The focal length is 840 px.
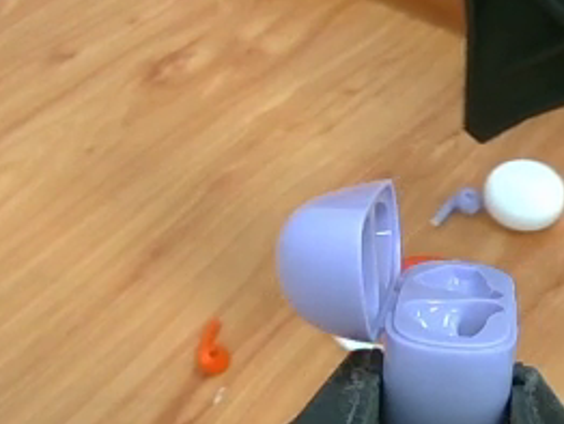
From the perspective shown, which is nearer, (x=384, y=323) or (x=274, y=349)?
(x=384, y=323)

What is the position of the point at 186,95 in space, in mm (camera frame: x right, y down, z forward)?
(-60, -75, 582)

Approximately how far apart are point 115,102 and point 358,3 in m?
0.193

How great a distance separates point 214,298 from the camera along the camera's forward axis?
0.472 m

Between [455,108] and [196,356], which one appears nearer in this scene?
[196,356]

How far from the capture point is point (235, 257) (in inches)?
19.27

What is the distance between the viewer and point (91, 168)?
54.3cm

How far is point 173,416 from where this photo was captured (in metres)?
0.427

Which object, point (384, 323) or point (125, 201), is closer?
point (384, 323)

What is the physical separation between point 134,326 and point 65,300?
42 millimetres

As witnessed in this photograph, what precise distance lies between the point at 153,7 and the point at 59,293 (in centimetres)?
25.3

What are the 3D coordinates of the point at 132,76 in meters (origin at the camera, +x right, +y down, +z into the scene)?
(-0.097, -0.089, 0.598)

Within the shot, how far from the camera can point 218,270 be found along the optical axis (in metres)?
0.484

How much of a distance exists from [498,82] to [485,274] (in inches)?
7.69

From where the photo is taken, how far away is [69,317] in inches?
18.59

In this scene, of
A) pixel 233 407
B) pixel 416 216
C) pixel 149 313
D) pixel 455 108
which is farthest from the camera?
pixel 455 108

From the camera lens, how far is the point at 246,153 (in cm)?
54.3

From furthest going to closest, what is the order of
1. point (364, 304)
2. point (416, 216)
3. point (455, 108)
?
point (455, 108) > point (416, 216) > point (364, 304)

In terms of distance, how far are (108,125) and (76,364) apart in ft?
0.574

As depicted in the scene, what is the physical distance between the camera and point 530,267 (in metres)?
0.468

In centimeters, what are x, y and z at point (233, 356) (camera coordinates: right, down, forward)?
(-2.4, 7.5, 44.7)

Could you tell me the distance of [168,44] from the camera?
0.619 metres

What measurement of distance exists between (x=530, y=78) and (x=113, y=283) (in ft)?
0.887
